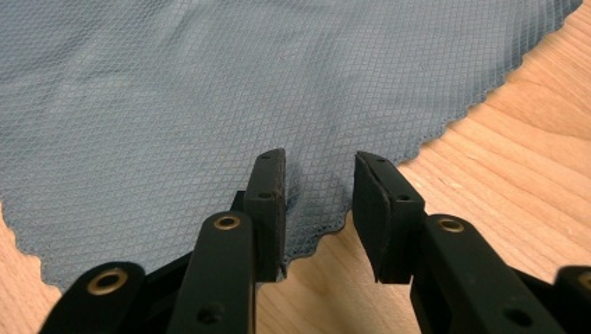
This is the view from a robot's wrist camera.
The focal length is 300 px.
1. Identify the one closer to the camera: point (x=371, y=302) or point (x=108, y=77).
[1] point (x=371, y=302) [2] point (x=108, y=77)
1
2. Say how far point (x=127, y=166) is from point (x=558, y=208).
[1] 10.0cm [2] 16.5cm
2
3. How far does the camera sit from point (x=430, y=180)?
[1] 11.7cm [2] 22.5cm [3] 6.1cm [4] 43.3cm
1
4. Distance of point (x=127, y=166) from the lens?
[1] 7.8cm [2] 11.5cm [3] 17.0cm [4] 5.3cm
2
